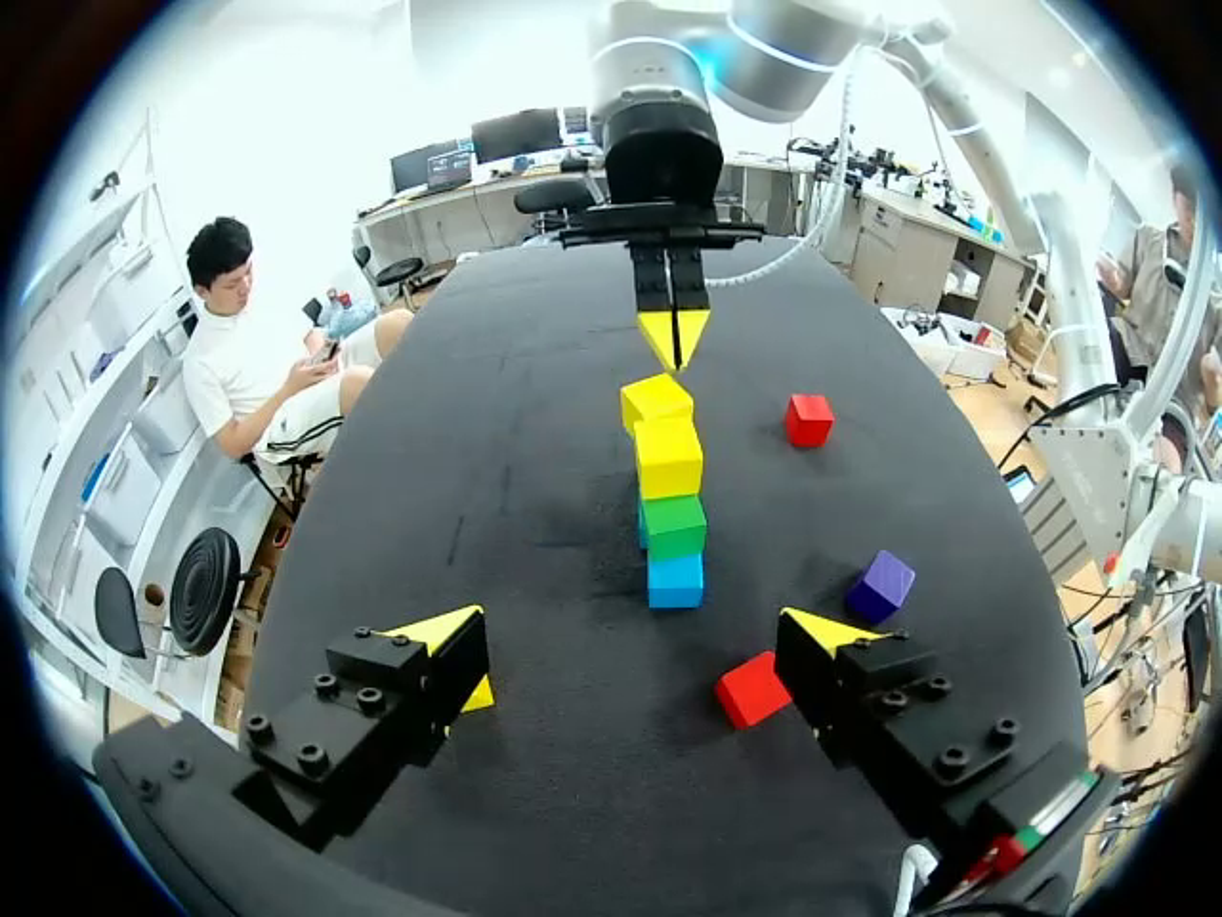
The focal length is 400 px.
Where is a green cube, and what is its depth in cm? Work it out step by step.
Location: (676, 526)
Opposite edges: (647, 531), (705, 523)
Span in pixels = √((705 - 647)² + (531 - 523)²) = 59 px
True span ≈ 3.0 cm
Distance from the camera = focal length · true span / span in pixels = 400 · 3.0 / 59 = 20.3 cm
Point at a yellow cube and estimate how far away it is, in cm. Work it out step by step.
Location: (669, 449)
Opposite edges: (664, 420), (674, 495)
Span in pixels = √((674 - 664)² + (495 - 420)²) = 76 px
True span ≈ 3.9 cm
Distance from the camera = focal length · true span / span in pixels = 400 · 3.9 / 76 = 20.5 cm
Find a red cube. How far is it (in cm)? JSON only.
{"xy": [753, 692], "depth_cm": 16.8}
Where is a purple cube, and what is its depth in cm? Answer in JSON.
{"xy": [884, 583], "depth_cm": 19.6}
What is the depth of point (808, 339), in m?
0.416
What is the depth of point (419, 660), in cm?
6.8
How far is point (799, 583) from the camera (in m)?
0.234
